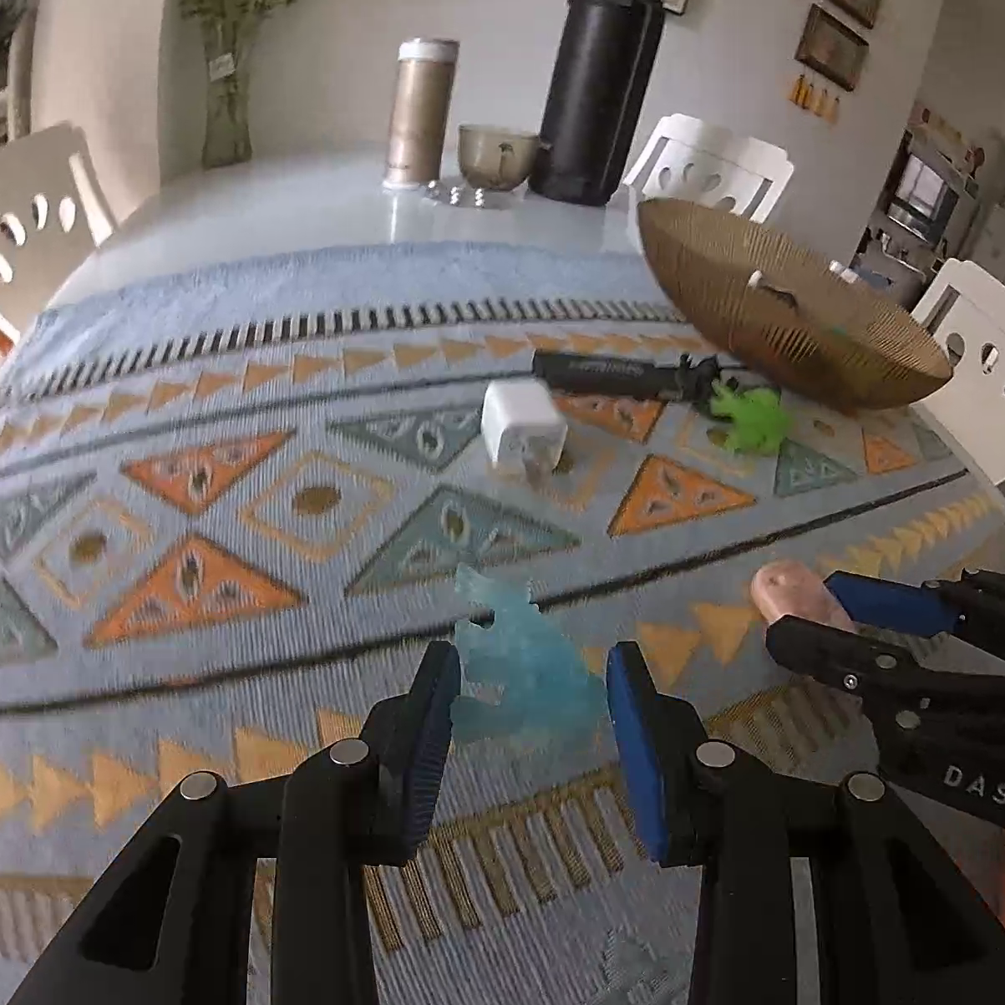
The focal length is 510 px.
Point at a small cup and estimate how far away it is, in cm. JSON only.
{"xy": [497, 154], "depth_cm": 48.5}
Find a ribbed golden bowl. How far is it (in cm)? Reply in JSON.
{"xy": [777, 316], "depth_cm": 23.1}
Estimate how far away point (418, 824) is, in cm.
7.0
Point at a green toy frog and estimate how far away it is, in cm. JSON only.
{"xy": [753, 418], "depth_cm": 23.3}
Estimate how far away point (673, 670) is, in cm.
16.1
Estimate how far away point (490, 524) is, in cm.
18.8
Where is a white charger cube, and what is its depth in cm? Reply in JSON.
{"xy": [522, 429], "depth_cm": 19.1}
